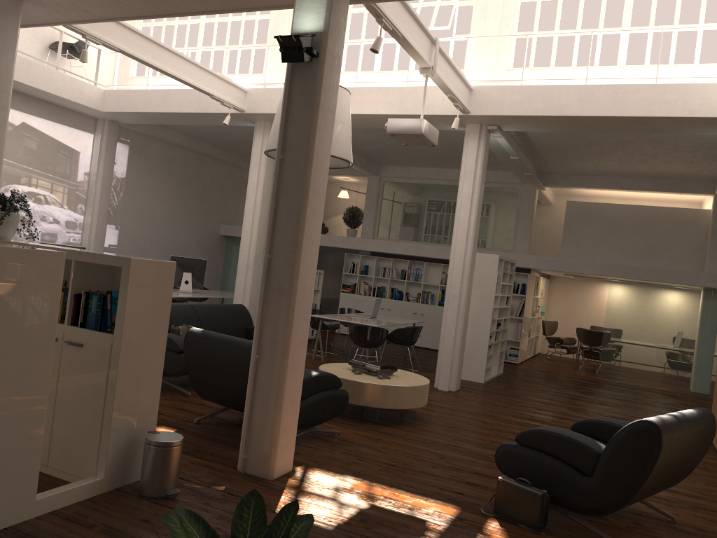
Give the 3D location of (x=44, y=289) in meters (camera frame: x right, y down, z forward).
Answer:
(-2.18, 0.14, 4.31)

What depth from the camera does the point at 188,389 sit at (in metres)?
9.10

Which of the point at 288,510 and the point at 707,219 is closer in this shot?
the point at 288,510

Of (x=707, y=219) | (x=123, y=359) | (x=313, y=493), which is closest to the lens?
(x=123, y=359)

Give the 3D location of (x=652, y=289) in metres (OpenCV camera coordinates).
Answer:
(7.38, 0.52, 15.57)

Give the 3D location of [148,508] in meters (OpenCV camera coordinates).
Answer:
(-1.64, 1.86, 4.84)

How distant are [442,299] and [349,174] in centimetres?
510

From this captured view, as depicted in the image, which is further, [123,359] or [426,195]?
[426,195]

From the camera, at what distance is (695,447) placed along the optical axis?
18.2 ft

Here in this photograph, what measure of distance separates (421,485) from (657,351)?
37.9ft

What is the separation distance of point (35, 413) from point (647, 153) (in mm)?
13108

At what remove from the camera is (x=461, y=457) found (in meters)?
7.31

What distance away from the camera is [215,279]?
67.8 feet

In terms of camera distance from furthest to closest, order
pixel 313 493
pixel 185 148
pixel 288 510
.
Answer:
pixel 185 148
pixel 313 493
pixel 288 510

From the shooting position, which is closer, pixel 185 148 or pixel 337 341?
pixel 337 341

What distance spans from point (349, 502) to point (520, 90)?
777 cm

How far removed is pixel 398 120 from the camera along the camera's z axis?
8.71m

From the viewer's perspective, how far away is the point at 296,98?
5846 millimetres

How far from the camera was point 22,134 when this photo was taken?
45.3 feet

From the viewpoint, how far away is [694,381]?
15.1m

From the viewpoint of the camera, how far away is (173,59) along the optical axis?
10891mm

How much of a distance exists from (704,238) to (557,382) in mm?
5797

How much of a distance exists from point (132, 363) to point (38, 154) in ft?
36.4
